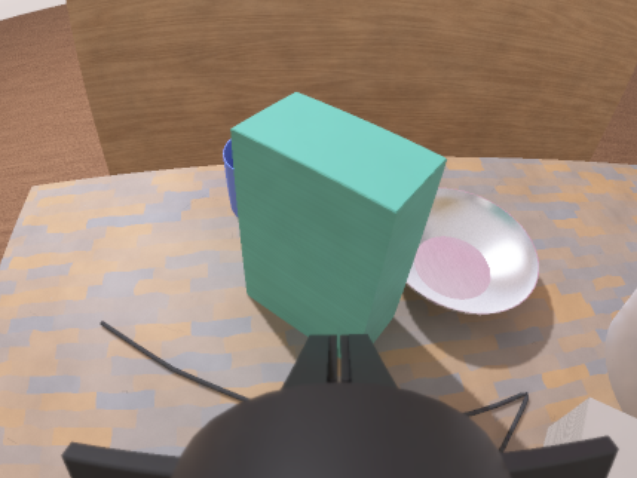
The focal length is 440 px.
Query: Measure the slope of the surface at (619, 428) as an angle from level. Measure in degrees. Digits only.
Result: 0
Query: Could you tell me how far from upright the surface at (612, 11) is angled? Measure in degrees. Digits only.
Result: 0
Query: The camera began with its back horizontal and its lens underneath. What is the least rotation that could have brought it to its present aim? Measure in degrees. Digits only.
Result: 43
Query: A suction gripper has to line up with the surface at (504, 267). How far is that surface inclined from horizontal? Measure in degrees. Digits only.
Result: 35
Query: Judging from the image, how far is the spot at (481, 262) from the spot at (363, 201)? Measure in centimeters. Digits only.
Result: 24
